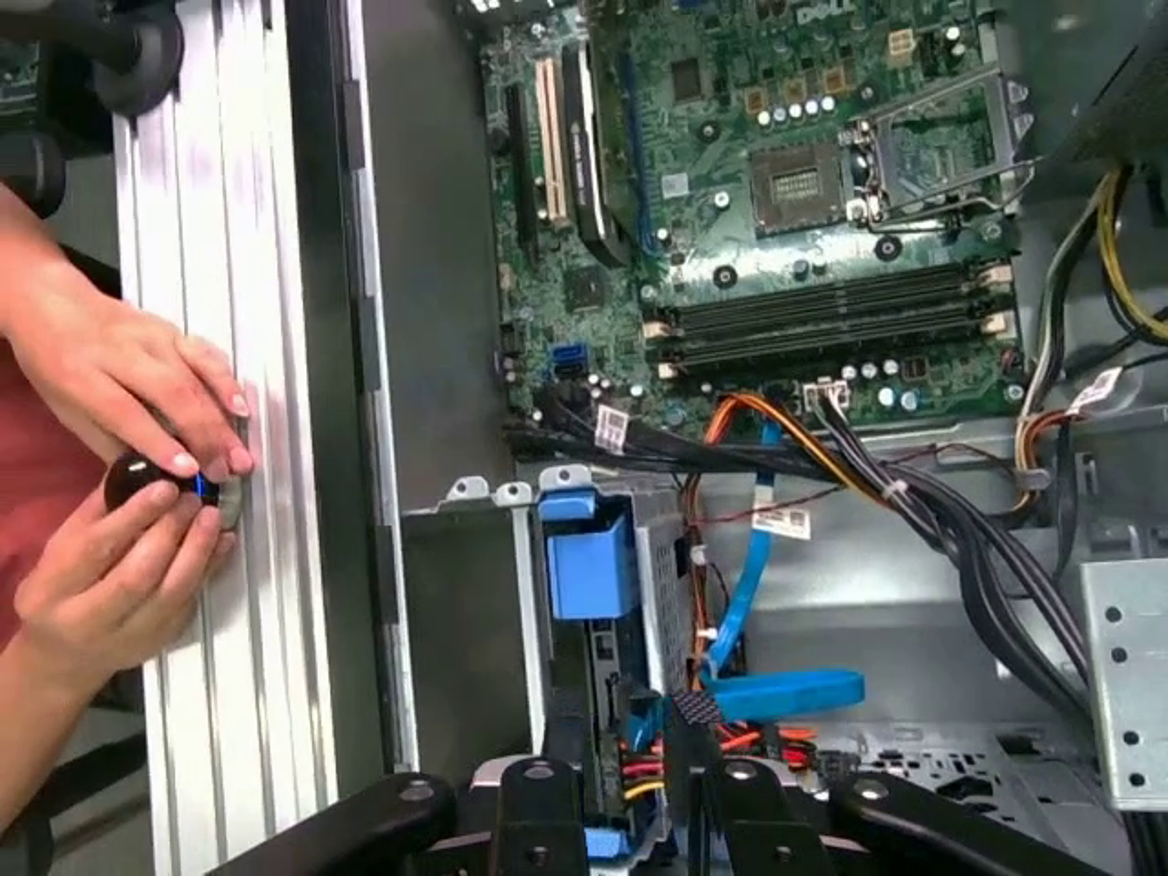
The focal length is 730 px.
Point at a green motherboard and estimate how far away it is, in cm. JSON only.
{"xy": [763, 205], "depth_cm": 35.1}
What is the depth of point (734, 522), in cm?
36.7
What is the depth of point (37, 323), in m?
0.438
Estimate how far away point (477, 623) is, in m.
0.328
